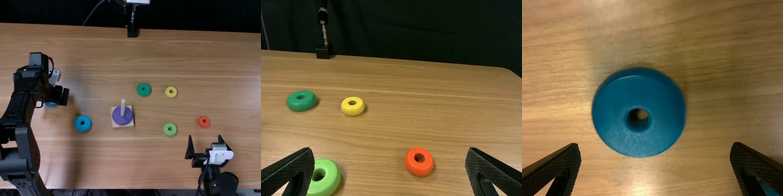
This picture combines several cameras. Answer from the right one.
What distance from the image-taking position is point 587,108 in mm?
125

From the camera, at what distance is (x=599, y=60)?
0.11 m

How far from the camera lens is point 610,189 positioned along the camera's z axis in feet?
0.50

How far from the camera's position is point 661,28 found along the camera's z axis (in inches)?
4.11

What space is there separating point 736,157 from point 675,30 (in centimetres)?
8.2

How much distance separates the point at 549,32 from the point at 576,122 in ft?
0.22

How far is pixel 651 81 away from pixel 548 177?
0.07 meters

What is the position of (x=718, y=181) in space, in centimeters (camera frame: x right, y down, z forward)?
(6.0, 7.9, 14.7)

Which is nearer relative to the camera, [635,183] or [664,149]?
[664,149]

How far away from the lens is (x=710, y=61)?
0.364 ft

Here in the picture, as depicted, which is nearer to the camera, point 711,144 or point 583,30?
point 583,30

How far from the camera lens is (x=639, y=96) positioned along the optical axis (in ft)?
0.33

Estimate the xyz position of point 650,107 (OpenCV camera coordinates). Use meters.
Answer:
(-0.002, 0.007, 0.103)

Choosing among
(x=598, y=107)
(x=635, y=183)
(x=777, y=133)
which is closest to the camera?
(x=598, y=107)

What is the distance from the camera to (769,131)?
0.13m

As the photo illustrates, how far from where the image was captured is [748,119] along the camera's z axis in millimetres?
125

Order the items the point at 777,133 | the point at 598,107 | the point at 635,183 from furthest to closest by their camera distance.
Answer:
the point at 635,183 > the point at 777,133 > the point at 598,107

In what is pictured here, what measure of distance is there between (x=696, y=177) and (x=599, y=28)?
147mm

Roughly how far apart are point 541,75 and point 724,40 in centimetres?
13.3

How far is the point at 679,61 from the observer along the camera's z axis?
0.365ft

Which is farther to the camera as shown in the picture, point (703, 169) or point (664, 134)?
point (703, 169)

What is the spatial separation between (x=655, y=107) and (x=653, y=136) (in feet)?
0.07

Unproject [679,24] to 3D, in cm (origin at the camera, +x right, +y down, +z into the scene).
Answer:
(1.6, -4.7, 10.3)
